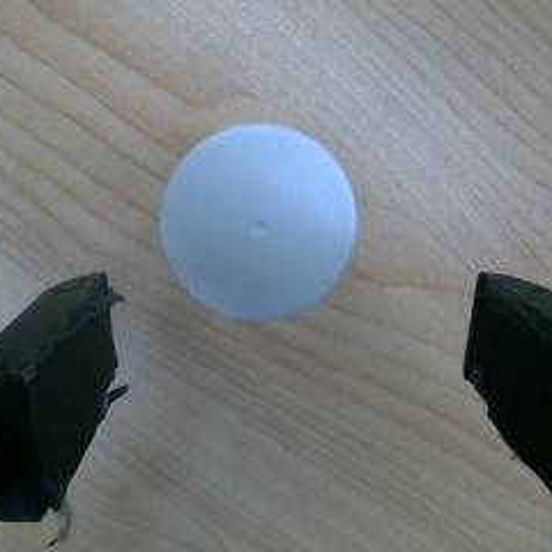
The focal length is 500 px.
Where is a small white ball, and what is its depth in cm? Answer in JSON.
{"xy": [258, 201], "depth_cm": 10.0}
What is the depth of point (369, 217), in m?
0.155
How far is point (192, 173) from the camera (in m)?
0.099
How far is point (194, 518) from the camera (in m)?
0.177
